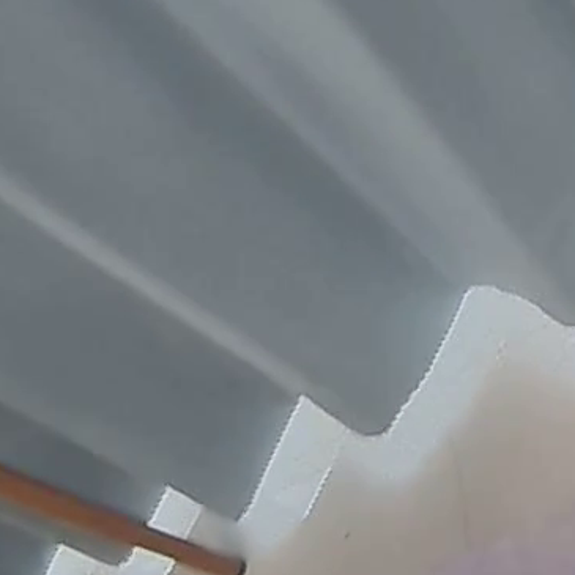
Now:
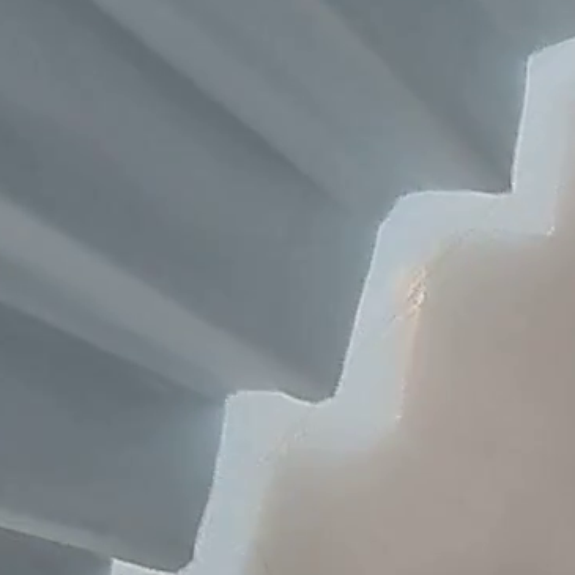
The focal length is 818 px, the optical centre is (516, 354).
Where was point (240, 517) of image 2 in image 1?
[444, 406]
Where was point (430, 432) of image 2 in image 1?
out of view
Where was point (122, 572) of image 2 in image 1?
[306, 414]
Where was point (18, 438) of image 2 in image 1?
[269, 264]
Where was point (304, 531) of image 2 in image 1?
[503, 440]
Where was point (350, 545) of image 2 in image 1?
[548, 471]
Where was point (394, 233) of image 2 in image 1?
out of view
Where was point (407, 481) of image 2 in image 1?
out of view
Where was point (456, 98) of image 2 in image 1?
out of view
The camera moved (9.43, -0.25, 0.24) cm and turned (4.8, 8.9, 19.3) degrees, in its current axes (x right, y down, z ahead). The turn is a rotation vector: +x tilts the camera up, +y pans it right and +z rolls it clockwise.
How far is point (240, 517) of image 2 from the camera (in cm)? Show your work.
In image 1: (444, 406)
Lens distortion: too large to triangulate
Depth by eye ≈ 67.2 cm
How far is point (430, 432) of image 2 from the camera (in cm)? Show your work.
In image 1: out of view, so can't triangulate
Depth by eye ≈ 61.3 cm
